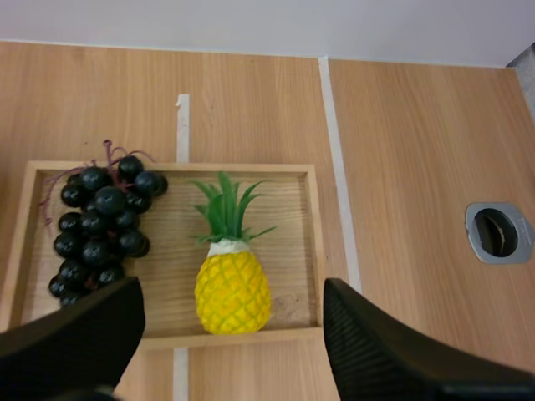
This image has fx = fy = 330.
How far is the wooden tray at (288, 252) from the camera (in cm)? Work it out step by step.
Physical size ≈ 15.8 cm
Opposite edges: (224, 164), (224, 343)
Apparent size = 343 - 164 = 179 px
Depth = focal length * physical size / apparent size = 330 * 15.8 / 179 = 29.1 cm
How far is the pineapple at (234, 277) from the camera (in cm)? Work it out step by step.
Physical size ≈ 11.4 cm
Opposite edges: (234, 183), (235, 333)
Apparent size = sqrt((235 - 234)^2 + (333 - 183)^2) = 150 px
Depth = focal length * physical size / apparent size = 330 * 11.4 / 150 = 25.1 cm
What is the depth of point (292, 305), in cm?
29.4
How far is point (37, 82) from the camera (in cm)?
33.3
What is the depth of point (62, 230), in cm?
25.3
